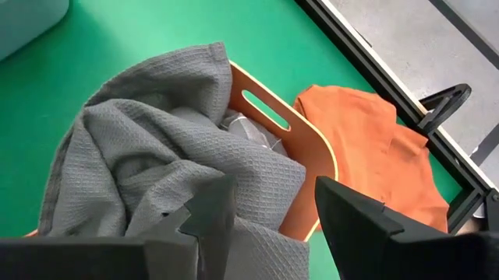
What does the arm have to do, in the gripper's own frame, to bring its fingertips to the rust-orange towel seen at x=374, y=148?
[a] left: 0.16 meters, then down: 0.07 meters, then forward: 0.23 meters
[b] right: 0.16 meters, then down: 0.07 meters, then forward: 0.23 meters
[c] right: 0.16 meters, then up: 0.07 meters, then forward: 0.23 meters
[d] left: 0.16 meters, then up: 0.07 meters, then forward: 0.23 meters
b
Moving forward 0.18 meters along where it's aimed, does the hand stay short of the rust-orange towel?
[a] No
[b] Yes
b
